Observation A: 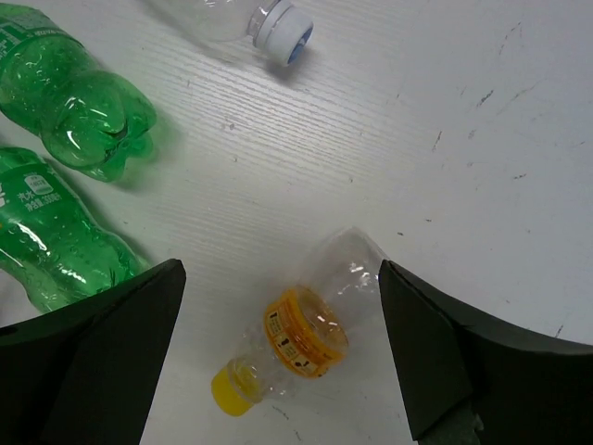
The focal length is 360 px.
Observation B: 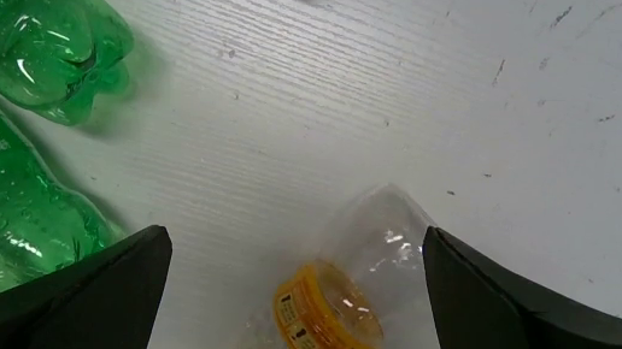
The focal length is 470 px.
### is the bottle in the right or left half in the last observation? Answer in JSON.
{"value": "left"}

